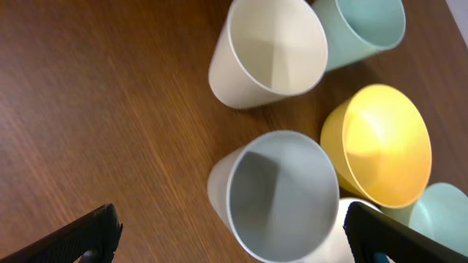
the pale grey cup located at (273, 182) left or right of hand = Right
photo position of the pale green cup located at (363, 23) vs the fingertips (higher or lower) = Higher
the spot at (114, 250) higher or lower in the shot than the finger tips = Lower
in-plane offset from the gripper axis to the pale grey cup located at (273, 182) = Right by 3.4 cm / down by 5.7 cm
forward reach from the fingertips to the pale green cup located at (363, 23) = 18.0 cm
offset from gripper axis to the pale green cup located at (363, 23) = Right by 12.4 cm / up by 6.7 cm
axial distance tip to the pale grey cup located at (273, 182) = 9.5 cm
